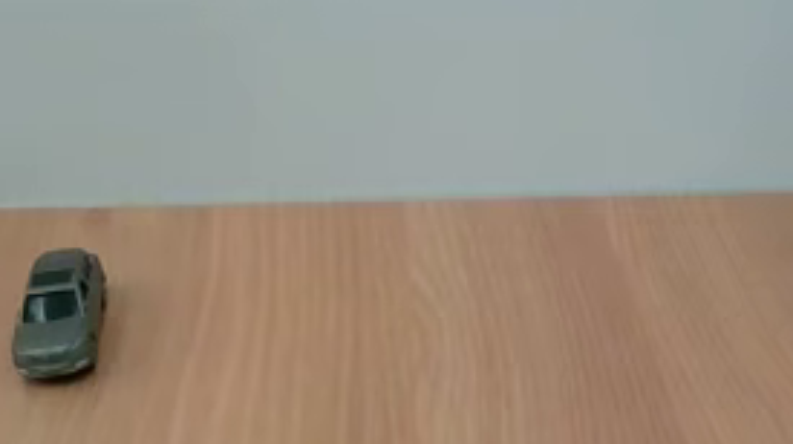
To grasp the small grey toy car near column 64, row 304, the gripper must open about 2.8 cm.
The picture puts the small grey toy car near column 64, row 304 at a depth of 38.4 cm.
